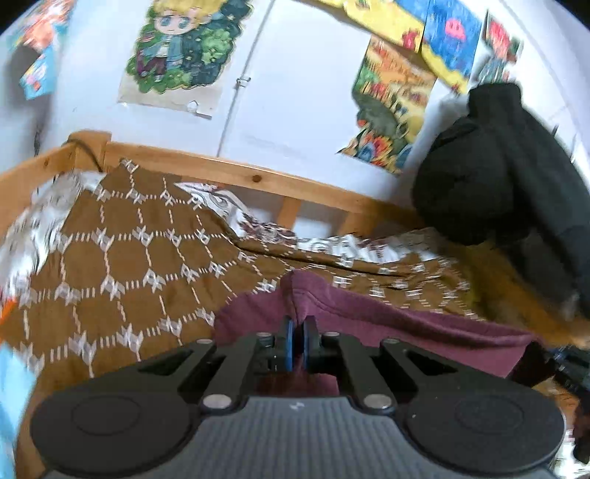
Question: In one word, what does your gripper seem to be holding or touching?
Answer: Fabric

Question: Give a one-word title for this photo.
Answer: Bedroom

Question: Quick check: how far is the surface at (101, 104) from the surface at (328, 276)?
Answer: 70.0 cm

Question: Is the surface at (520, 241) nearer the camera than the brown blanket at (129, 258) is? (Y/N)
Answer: N

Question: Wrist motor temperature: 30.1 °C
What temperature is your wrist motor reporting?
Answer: 30.1 °C

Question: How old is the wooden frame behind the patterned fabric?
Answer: I can't tell its age from a photo.

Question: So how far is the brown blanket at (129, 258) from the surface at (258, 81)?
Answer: 51.0 cm

